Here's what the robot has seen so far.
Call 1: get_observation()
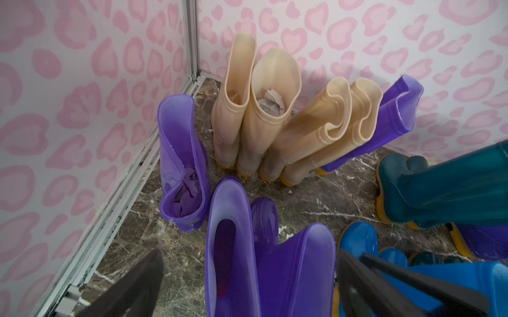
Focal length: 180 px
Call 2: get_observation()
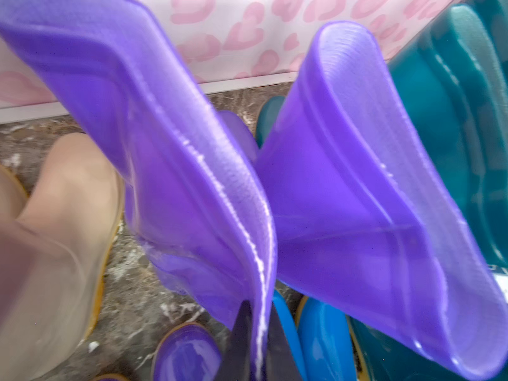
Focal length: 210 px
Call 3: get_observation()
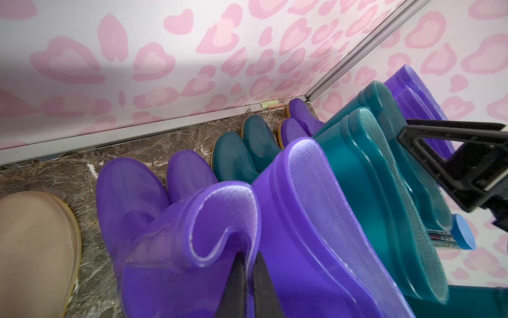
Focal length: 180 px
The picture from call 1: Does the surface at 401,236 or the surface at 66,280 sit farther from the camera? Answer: The surface at 401,236.
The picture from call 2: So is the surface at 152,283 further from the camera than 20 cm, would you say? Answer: Yes.
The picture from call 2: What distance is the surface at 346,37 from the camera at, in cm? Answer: 10.3 cm.
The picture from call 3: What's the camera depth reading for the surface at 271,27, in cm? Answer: 30.4 cm.
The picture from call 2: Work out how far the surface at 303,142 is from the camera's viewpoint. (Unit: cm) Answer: 11.3 cm.
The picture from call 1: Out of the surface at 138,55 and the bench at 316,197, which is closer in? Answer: The surface at 138,55.
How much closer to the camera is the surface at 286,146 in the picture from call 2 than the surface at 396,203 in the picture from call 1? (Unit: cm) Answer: 36.3 cm.
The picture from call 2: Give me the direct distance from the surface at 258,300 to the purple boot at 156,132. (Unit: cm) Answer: 6.3 cm.
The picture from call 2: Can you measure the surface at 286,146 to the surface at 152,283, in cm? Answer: 26.9 cm.
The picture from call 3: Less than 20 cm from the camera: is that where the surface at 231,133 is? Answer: No.
